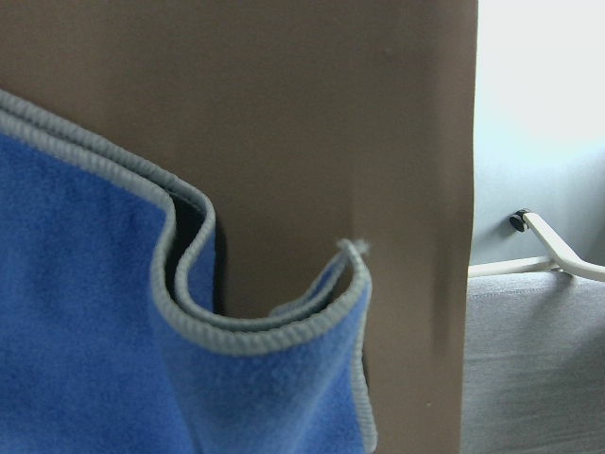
Question: i need the depth for point [545, 392]
A) 0.429 m B) 0.673 m
Answer: B

Question: Give me the depth of point [546, 428].
A) 0.687 m B) 0.386 m C) 0.122 m D) 0.217 m
Answer: A

Question: For this image, determine the depth of point [402, 187].
A) 0.174 m B) 0.111 m
Answer: A

Question: Please report the distance between the lens and point [319, 112].
A) 0.017 m B) 0.077 m C) 0.163 m D) 0.037 m
Answer: C

Question: Which is farther away in this picture, point [495, 300] or point [344, 197]?
A) point [495, 300] B) point [344, 197]
Answer: A

Question: Please report the distance between the lens and point [271, 110].
A) 0.754 m B) 0.160 m C) 0.347 m D) 1.637 m
Answer: B

